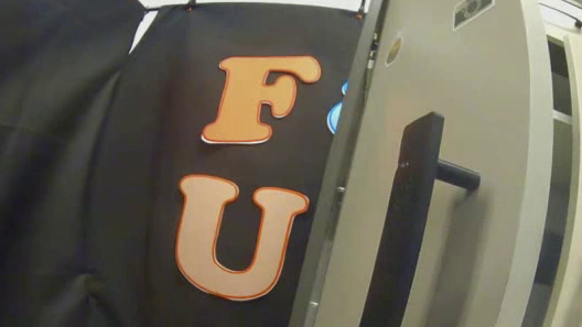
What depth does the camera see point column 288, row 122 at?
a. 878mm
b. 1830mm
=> a
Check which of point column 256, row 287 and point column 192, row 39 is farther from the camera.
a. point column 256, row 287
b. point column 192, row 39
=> b
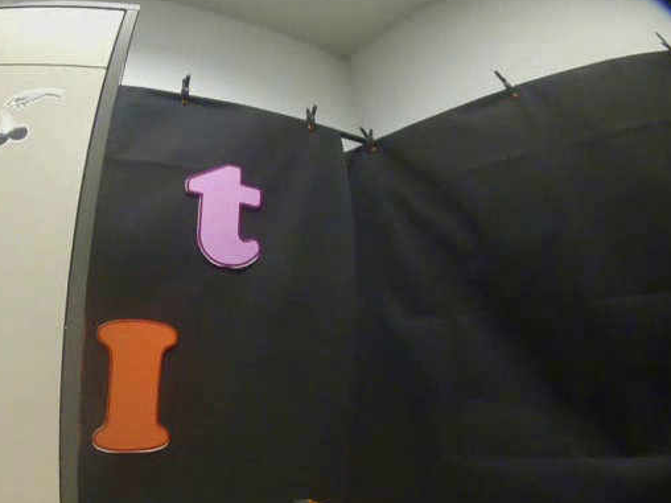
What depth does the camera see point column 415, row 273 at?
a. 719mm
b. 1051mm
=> b
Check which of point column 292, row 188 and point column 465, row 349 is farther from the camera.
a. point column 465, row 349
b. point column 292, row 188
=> b
